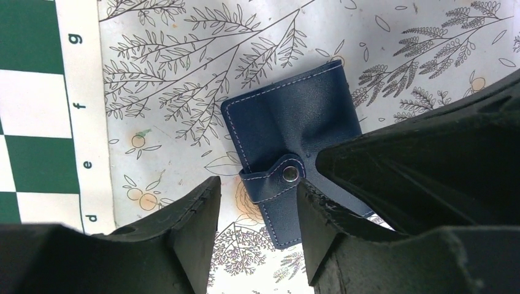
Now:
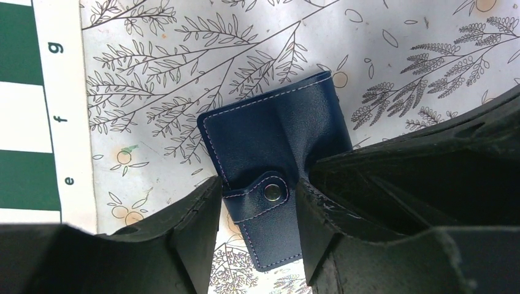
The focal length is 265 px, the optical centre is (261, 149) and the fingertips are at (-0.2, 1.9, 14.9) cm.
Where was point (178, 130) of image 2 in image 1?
[188, 114]
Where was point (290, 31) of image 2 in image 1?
[290, 19]
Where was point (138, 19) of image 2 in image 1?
[150, 10]
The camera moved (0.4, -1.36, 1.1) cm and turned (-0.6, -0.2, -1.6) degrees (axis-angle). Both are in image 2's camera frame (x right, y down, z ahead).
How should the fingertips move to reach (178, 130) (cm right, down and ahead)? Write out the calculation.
Match in image 1: (188, 114)
Lens distortion: small
Corrected for the turn = (188, 114) rotated by (0.6, 0.2, 1.6) degrees = (190, 109)
Disparity in y = 109 − 130 = -21 px
Pixels from centre = 109 − 149 = -40 px
Depth = (focal length × move down − pixels from centre × move ahead) / disparity = (265 × (-1.36) − (-40) × 1.1) / (-21) = (-360.4 − (-44)) / (-21) = -316.4 / (-21) = 15.1 cm
Right of the camera = (x − centre x) × depth / focal length = (178 − 261) × 15.1 / 265 = -4.7 cm
Down from the camera = (y − centre y) × depth / focal length = (130 − 149) × 15.1 / 265 = -1.1 cm
Offset = (right, down, depth) − fingertips = (-4.7, -1.1, 15.1) − (-0.2, 1.9, 14.9) = (-4.5, -3.0, 0.2) cm
Is that point where the fingertips would close? no
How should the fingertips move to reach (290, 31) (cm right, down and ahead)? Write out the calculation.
Match in image 1: (290, 19)
Lens distortion: small
Corrected for the turn = (290, 19) rotated by (0.6, 0.2, 1.6) degrees = (295, 16)
Disparity in y = 16 − 31 = -15 px
Pixels from centre = 16 − 149 = -133 px
Depth = (focal length × move down − pixels from centre × move ahead) / disparity = (265 × (-1.36) − (-133) × 1.1) / (-15) = (-360.4 − (-146.3)) / (-15) = -214.1 / (-15) = 14.3 cm
Right of the camera = (x − centre x) × depth / focal length = (290 − 261) × 14.3 / 265 = 1.6 cm
Down from the camera = (y − centre y) × depth / focal length = (31 − 149) × 14.3 / 265 = -6.4 cm
Offset = (right, down, depth) − fingertips = (1.6, -6.4, 14.3) − (-0.2, 1.9, 14.9) = (1.8, -8.3, -0.6) cm
Is that point where the fingertips would close? no
